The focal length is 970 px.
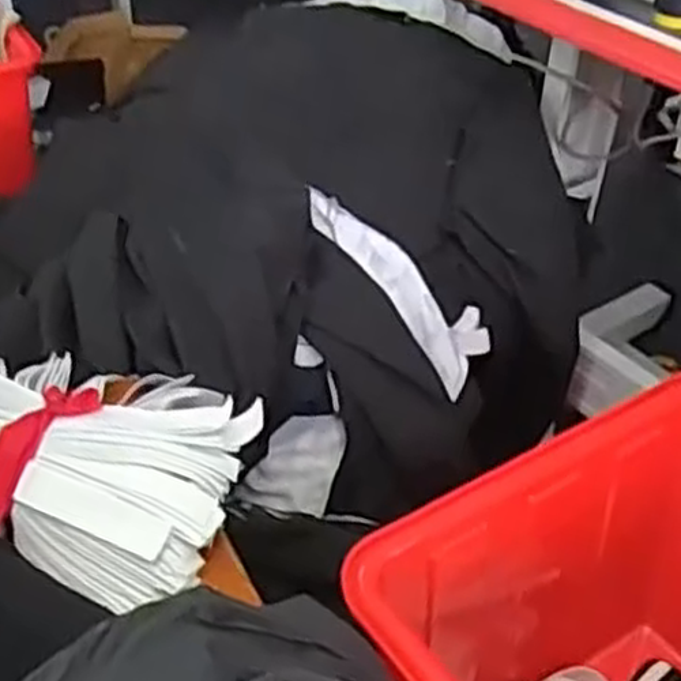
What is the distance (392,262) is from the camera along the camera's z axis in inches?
45.33

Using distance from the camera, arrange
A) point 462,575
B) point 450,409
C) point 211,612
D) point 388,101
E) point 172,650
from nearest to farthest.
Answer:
point 172,650
point 211,612
point 462,575
point 450,409
point 388,101

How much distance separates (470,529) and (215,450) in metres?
0.271

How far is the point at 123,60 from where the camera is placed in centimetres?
246.7

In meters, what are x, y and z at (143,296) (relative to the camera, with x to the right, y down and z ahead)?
(-0.208, -0.047, 1.010)

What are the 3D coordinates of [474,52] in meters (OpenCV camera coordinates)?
(0.178, -0.384, 1.301)

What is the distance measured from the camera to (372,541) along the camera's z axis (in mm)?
900

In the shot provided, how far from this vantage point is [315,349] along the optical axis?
1.083 meters

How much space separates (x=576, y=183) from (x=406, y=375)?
0.446 meters

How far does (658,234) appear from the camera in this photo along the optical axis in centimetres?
194.7

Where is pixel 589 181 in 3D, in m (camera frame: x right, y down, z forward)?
(0.351, -0.225, 1.389)

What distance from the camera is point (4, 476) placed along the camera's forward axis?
792 mm

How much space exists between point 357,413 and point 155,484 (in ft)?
1.166

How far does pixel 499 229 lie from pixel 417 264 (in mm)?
144

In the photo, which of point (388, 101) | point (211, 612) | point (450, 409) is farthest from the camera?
point (388, 101)

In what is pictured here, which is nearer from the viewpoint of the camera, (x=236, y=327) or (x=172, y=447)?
(x=172, y=447)

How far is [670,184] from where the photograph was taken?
6.506 feet

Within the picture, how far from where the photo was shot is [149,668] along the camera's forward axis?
537 mm

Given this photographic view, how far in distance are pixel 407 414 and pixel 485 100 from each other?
0.435 m

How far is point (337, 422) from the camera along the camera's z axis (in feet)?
3.656

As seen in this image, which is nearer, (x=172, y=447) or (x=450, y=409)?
(x=172, y=447)

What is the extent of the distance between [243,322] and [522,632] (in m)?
0.521

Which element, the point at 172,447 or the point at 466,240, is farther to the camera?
the point at 466,240
